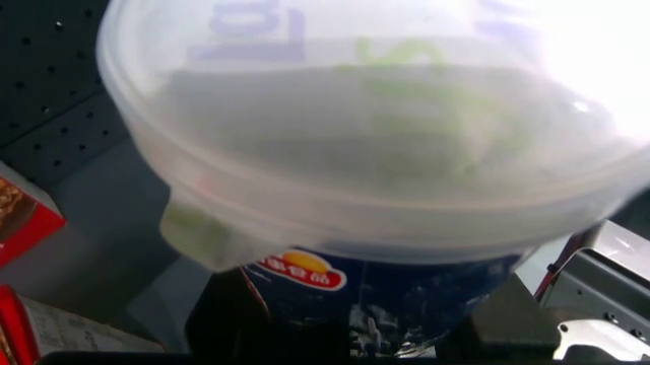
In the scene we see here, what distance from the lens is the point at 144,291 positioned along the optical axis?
259mm

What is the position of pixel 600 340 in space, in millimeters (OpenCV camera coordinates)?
(283, 157, 348)

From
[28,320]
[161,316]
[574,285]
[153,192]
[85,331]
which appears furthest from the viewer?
[574,285]

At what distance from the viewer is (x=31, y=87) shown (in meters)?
0.270

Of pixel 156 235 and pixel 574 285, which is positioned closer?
pixel 156 235

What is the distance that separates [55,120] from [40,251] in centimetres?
11.3

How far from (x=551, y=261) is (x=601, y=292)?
55 millimetres

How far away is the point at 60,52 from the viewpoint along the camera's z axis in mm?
272

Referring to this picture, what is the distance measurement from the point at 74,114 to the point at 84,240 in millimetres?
115

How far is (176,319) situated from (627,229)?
486 mm

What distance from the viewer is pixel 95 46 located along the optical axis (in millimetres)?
289

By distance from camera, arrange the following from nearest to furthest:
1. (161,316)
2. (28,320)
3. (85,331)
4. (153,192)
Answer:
(28,320)
(85,331)
(161,316)
(153,192)

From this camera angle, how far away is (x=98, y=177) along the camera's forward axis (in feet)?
1.056

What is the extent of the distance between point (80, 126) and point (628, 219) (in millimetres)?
599

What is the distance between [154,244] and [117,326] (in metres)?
0.065

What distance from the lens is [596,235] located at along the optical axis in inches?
15.38

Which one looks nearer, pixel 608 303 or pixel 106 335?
pixel 106 335

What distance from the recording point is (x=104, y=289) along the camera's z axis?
261 millimetres

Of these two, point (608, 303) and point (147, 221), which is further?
point (608, 303)

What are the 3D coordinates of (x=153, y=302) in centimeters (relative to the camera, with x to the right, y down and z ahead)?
(-12.9, 8.7, 25.4)

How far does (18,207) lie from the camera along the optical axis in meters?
0.258

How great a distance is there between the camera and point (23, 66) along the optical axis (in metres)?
0.259

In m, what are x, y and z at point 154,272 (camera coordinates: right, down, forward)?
(-0.135, 0.067, 0.268)
